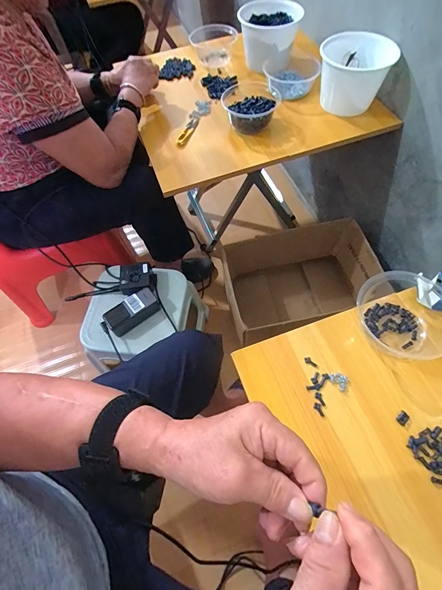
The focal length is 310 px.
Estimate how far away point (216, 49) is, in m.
0.897
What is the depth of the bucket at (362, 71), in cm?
76.8
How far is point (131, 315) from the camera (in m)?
0.748
